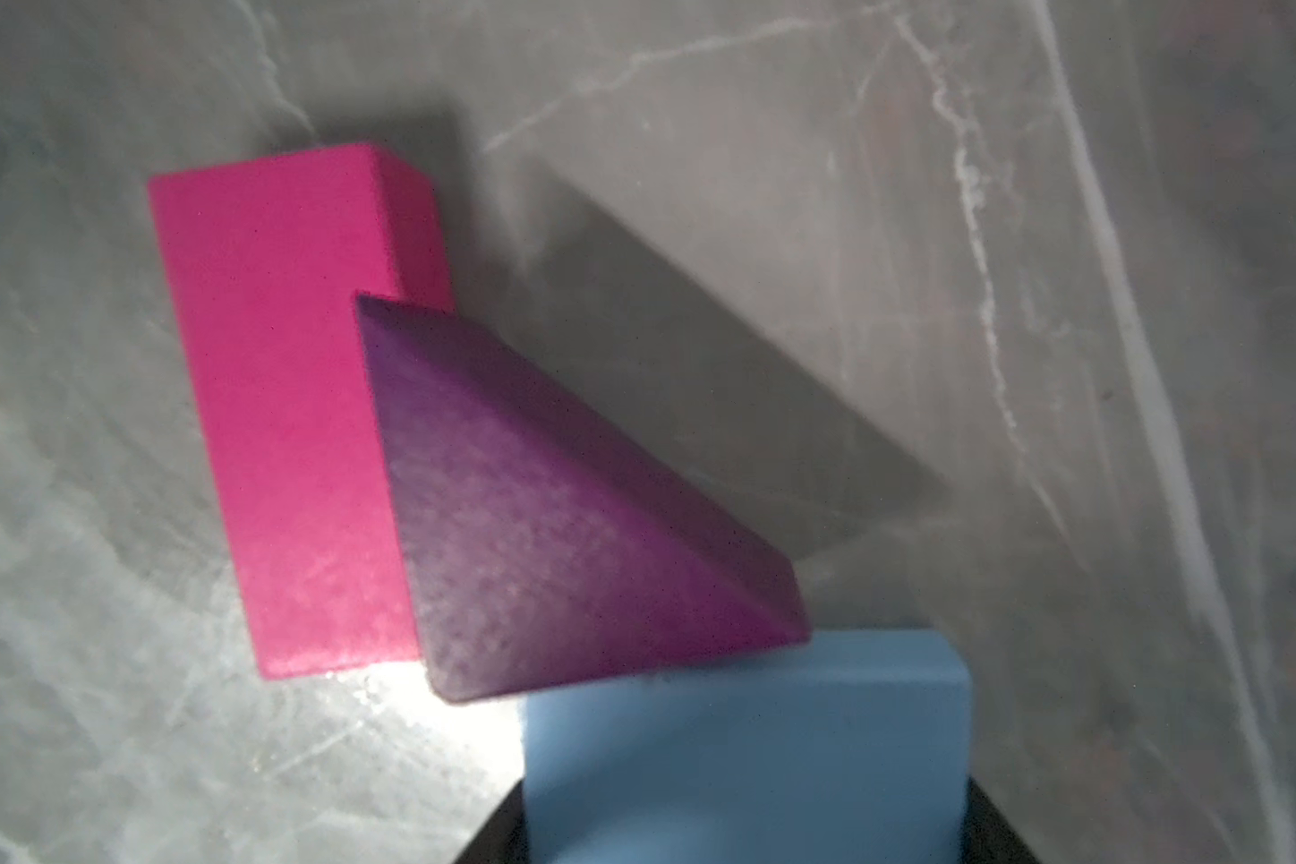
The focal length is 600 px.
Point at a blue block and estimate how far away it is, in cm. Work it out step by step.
Location: (785, 765)
Endpoints: (525, 758), (967, 753)
Size in the image = sqrt((967 - 525)^2 + (758 - 753)^2) = 442 px
True size ≈ 5.7 cm
Depth = focal length * true size / size in the image = 600 * 5.7 / 442 = 7.7 cm
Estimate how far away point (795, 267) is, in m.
0.09
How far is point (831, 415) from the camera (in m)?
0.09
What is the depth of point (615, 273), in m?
0.09
